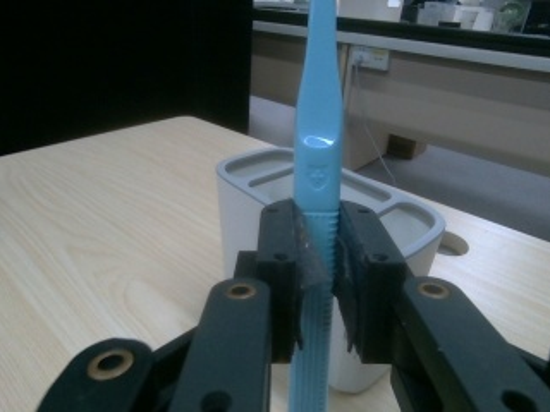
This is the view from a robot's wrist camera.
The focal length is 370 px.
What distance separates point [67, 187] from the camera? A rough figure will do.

0.5m

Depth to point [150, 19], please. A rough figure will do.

1.2m

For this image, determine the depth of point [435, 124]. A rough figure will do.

1.6m

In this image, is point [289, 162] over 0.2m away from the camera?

yes

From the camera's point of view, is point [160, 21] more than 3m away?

no

